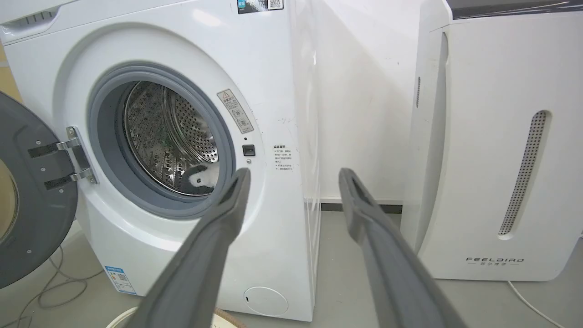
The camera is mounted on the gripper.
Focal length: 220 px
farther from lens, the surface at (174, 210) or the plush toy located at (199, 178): The plush toy located at (199, 178)
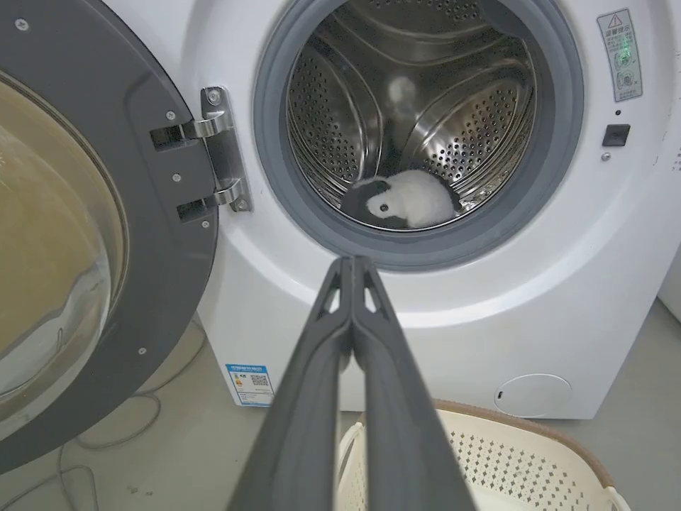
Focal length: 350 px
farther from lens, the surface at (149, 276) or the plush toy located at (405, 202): The plush toy located at (405, 202)
